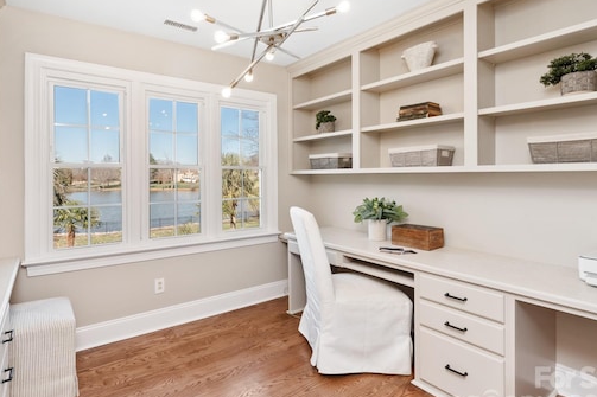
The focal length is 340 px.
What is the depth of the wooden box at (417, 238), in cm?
253.5
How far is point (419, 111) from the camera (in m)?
2.570
